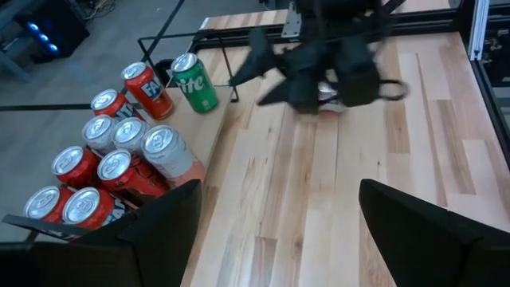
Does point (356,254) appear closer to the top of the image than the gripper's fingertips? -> No
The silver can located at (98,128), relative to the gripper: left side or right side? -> Left
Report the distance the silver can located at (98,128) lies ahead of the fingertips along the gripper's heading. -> 33.3 cm
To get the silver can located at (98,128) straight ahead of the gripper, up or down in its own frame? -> Down
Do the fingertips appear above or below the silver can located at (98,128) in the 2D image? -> Below
